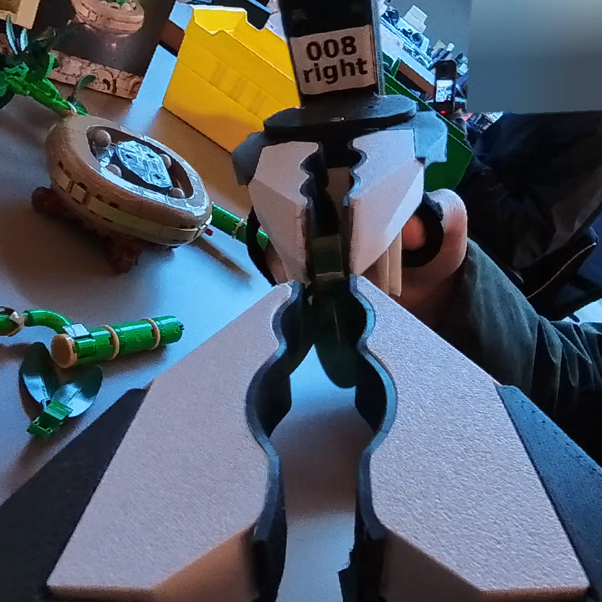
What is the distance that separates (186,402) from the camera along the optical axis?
93 millimetres

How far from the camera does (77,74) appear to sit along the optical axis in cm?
49.9

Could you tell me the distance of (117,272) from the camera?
33.5cm

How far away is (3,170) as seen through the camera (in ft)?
1.15

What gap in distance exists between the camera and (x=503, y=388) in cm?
9.2

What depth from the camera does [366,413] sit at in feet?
0.36

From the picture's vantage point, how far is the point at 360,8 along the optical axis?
25.1 centimetres

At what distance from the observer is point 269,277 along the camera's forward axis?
0.24 metres
